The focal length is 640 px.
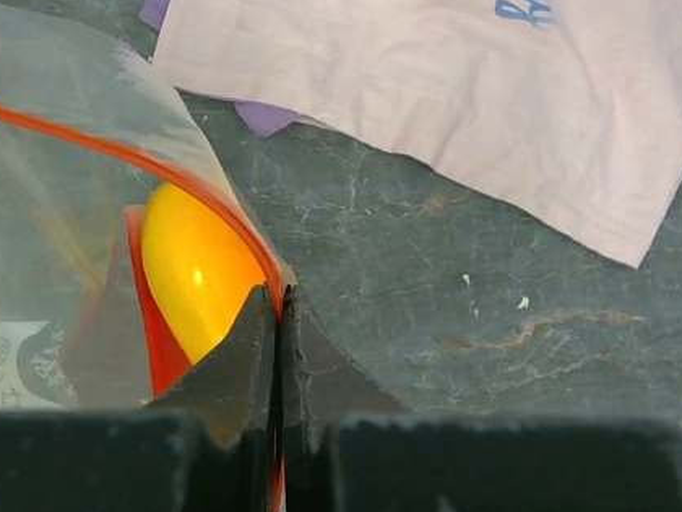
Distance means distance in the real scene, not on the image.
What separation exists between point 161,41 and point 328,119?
0.122 metres

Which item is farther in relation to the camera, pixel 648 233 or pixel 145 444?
pixel 648 233

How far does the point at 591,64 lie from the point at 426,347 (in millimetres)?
246

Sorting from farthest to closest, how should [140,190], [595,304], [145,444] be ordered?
1. [595,304]
2. [140,190]
3. [145,444]

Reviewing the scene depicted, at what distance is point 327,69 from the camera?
1.403 feet

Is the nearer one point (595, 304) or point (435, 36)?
point (435, 36)

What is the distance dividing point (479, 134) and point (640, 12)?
0.545ft

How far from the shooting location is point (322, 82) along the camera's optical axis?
0.425 meters

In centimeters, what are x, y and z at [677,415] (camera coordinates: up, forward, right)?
(-11.8, 49.8, 25.0)

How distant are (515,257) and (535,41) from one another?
159 millimetres

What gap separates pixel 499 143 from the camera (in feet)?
1.515

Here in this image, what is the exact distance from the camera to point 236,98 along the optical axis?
1.345ft

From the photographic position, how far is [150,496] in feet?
0.105

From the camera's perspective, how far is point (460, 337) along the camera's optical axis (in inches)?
17.81

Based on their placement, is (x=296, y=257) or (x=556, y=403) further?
(x=556, y=403)

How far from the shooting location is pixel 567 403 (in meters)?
0.472

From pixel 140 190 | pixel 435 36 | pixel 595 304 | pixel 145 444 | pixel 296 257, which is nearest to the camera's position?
pixel 145 444

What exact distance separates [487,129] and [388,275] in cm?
12.8

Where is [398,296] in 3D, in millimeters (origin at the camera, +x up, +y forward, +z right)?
(-27, 442, 39)

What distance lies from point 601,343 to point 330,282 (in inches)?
8.31

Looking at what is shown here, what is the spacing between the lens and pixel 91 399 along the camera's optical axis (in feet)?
1.240

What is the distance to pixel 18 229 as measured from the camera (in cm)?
37.2

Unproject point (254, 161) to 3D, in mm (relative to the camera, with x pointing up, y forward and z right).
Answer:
(63, 419, -58)
